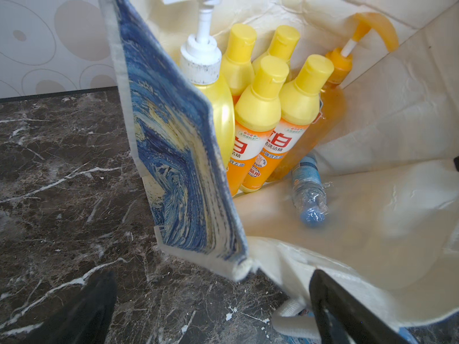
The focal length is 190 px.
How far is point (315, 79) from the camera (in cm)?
19.1
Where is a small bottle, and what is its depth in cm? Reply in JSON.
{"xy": [309, 195], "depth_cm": 30.2}
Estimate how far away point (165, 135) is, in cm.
15.8
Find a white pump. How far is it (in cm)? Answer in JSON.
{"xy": [200, 52], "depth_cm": 15.0}
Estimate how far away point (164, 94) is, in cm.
12.0
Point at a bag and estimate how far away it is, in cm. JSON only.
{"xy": [427, 89], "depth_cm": 21.1}
